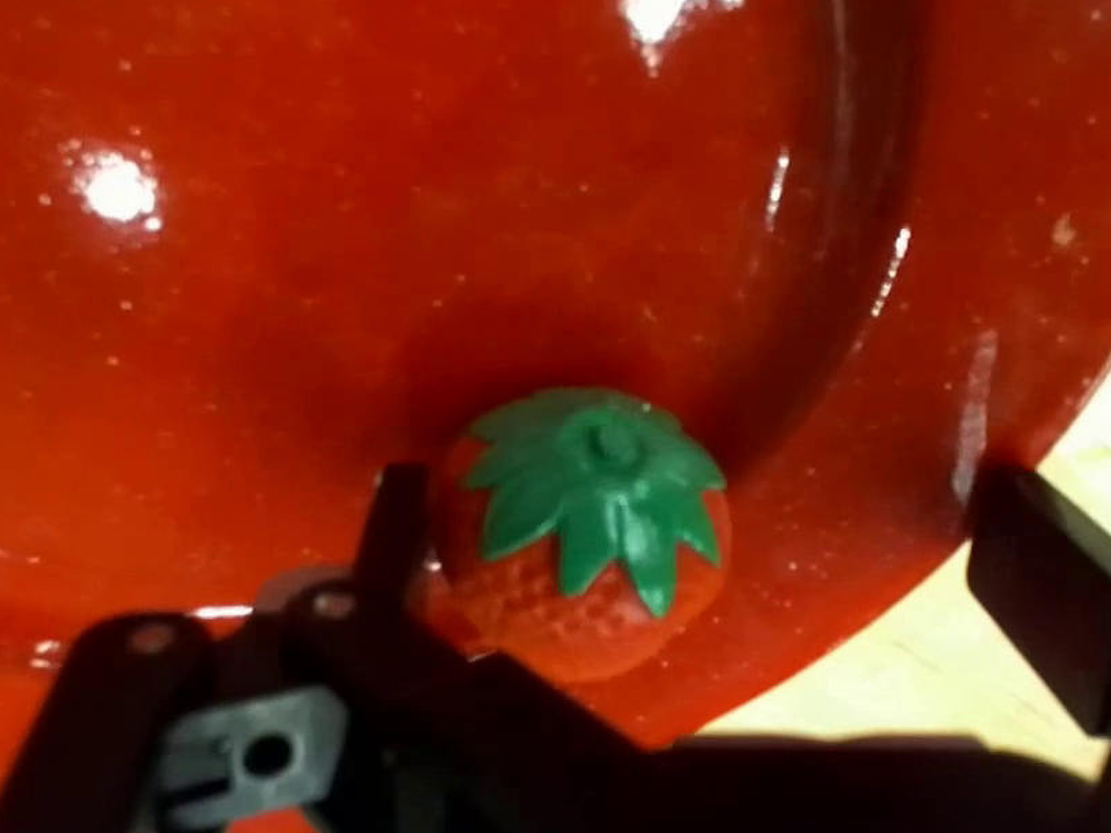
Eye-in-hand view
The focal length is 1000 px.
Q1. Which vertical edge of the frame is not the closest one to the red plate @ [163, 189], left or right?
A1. right

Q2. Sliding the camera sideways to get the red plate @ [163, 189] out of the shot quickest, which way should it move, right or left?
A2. right

